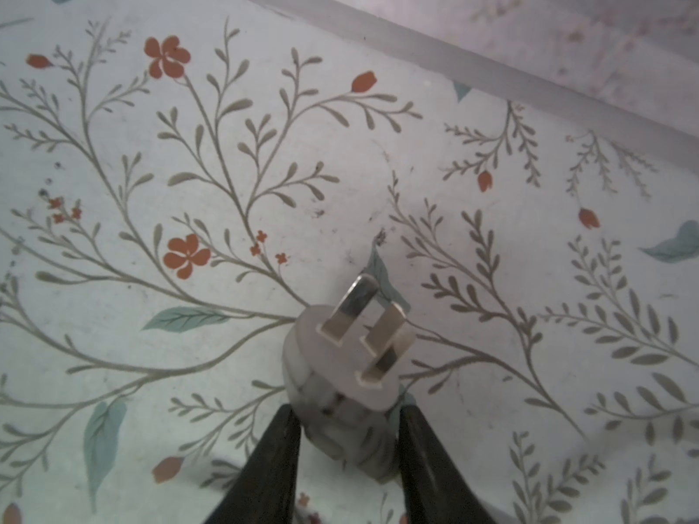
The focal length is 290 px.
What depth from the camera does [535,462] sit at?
107 millimetres

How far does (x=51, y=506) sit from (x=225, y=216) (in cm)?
10.6

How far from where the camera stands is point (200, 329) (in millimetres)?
107

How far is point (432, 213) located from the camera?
11.6 cm

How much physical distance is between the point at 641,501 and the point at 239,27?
23.0 centimetres

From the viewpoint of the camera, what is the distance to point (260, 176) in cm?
11.4

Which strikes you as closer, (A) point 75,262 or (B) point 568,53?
(A) point 75,262

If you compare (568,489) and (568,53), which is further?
(568,53)

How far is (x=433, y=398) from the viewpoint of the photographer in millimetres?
108

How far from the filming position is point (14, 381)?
102mm

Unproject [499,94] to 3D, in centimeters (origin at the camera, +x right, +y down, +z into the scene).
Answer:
(6.4, -6.7, 12.3)

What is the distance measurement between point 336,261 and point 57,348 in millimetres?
103

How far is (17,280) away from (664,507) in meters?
0.246

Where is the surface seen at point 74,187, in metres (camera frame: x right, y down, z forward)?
(-0.105, -0.027, 0.110)

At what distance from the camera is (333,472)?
104 millimetres

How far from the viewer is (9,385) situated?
0.102m

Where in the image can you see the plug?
(353, 358)
